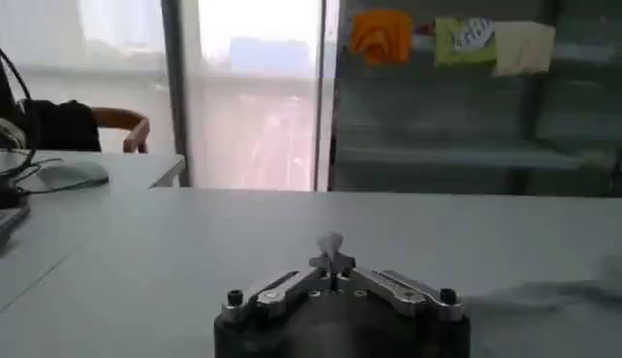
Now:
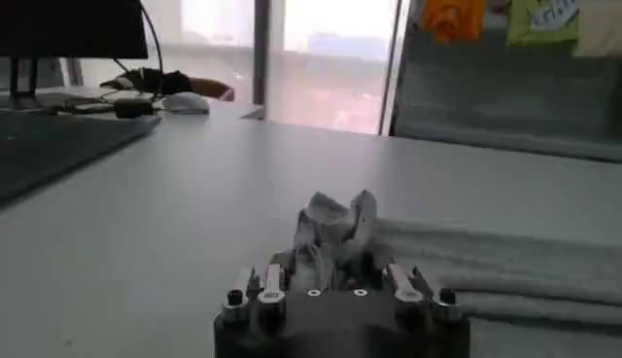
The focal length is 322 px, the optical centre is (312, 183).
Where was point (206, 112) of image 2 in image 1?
[104, 182]
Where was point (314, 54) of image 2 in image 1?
[237, 74]
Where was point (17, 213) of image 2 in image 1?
out of view
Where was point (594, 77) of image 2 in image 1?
[506, 88]
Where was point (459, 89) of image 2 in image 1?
[390, 104]
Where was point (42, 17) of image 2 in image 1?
out of view
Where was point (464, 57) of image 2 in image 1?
[392, 74]
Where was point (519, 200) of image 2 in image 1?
[512, 302]
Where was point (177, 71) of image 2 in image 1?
[73, 101]
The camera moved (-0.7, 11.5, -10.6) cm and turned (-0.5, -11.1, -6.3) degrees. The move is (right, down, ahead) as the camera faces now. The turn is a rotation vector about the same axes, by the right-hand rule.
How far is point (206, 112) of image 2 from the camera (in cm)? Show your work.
Match in image 1: (104, 182)
Lens distortion: small
With the camera's turn undone = (104, 182) rotated by (0.5, 11.1, 6.3) degrees = (185, 162)
Parallax in y = 162 - 112 = 50 px
Pixels from centre = 162 - 183 = -21 px
Depth = (focal length · move down - pixels from centre · move ahead) / parallax = (322 · 11.5 - (-21) · (-10.6)) / 50 = (3703 - 222.6) / 50 = 3480.4 / 50 = 69.6 cm
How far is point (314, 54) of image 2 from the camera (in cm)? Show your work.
Match in image 1: (237, 74)
Lens distortion: small
With the camera's turn undone = (237, 74) rotated by (0.5, 11.1, 6.3) degrees = (313, 69)
Parallax in y = 69 - 54 = 15 px
Pixels from centre = 69 - 183 = -114 px
Depth = (focal length · move down - pixels from centre · move ahead) / parallax = (322 · 11.5 - (-114) · (-10.6)) / 15 = (3703 - 1208.4) / 15 = 2494.6 / 15 = 166.3 cm
